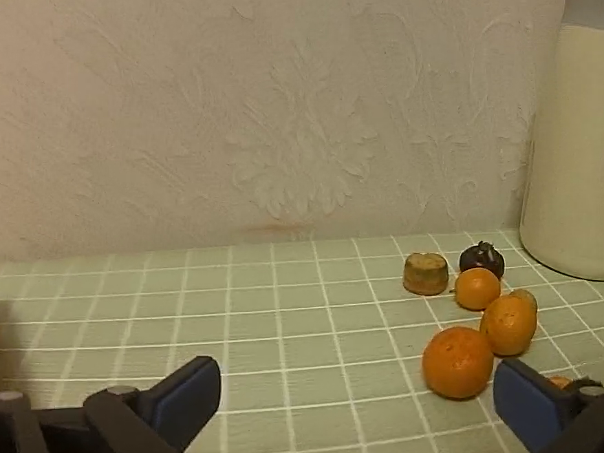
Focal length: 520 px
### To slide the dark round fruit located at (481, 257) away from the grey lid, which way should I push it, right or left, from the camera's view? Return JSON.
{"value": "left"}

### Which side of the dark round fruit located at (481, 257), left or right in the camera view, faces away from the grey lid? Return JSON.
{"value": "left"}

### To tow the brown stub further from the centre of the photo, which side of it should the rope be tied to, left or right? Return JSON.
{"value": "right"}

